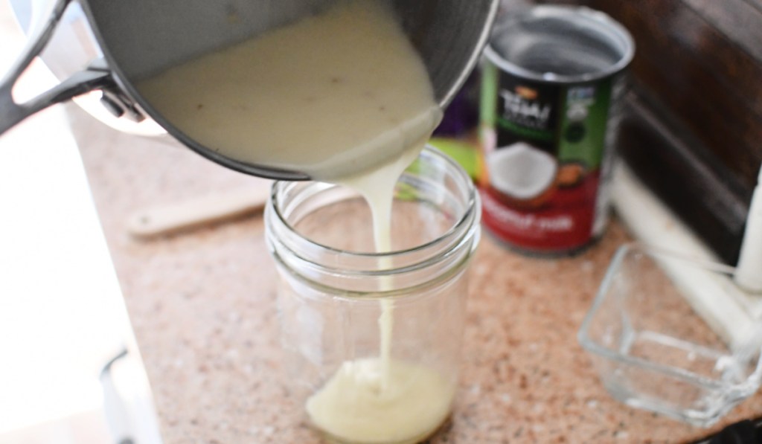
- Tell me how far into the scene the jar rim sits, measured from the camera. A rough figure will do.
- 50 centimetres
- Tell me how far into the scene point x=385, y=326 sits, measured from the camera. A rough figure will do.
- 54 centimetres
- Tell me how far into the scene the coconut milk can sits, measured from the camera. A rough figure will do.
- 59 centimetres
